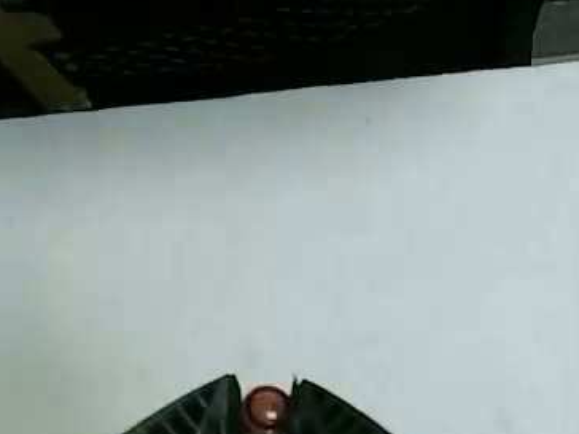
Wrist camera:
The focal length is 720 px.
[request] Judge whether the spot at pixel [72, 202] lies more than 30 cm away from the camera. (Y/N)
[reply] Y
[request] in the picture how much farther away the spot at pixel [66, 221] is than the spot at pixel [175, 391]
In cm, please.
[reply] 5.9 cm
[request] which one is more distant the spot at pixel [322, 274] or the spot at pixel [5, 132]
[reply] the spot at pixel [5, 132]
[request] Please verify whether the lens is less than 20 cm from the spot at pixel [304, 345]. (Y/N)
[reply] N
[request] distance camera the spot at pixel [118, 431]
In cm, please.
[reply] 35.7 cm
[request] Using depth, how far is the spot at pixel [322, 274] from the spot at pixel [118, 431] (cm)?
[reply] 13.3 cm
